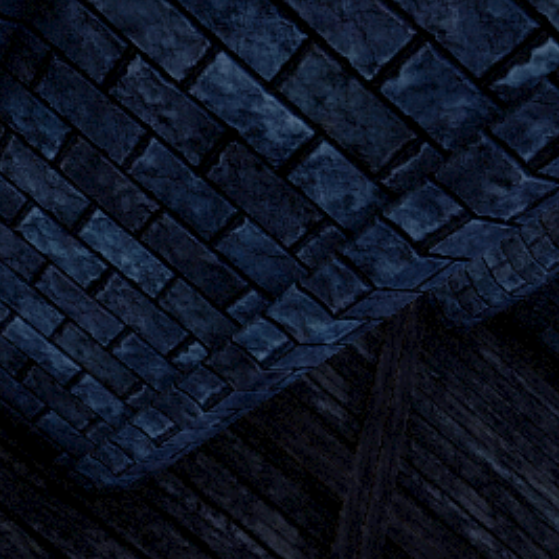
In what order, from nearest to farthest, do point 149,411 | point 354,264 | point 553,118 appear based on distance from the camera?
point 553,118 → point 354,264 → point 149,411

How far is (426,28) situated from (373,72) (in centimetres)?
16

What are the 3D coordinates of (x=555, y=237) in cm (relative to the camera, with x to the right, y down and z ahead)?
(207, -35, 530)

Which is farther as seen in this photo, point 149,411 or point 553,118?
point 149,411

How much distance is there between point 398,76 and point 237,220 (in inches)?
26.4

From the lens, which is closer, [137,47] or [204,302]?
[137,47]

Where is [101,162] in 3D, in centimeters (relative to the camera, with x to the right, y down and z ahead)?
(-58, -38, 208)

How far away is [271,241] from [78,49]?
0.82m

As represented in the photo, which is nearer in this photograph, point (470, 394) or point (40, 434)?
point (40, 434)

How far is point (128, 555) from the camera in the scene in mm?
3215

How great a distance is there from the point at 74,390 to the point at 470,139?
1934 millimetres

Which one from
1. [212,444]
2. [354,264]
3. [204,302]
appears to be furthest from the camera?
[212,444]

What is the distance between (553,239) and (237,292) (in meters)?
3.81

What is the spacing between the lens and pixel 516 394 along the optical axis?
6.17m

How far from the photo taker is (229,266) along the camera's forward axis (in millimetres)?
2180

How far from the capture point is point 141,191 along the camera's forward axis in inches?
82.8

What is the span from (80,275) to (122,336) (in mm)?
290

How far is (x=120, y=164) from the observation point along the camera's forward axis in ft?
6.77

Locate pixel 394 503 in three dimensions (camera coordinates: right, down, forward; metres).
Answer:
(0.69, 1.37, 4.47)

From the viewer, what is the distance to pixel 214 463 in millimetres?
3782

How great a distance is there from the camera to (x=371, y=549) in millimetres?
4147

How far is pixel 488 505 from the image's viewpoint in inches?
201

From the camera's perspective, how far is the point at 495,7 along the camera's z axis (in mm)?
1503
